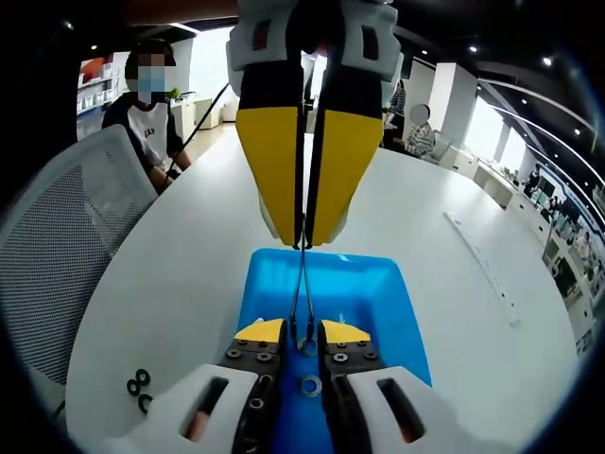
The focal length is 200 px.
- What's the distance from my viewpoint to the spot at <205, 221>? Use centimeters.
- 25 centimeters.
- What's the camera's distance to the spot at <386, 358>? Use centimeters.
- 13 centimeters.
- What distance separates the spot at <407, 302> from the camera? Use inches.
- 5 inches.
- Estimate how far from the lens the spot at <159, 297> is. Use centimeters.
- 15 centimeters.
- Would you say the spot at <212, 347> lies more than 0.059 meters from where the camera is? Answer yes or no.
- Yes.
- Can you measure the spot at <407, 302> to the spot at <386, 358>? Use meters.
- 0.05 meters.
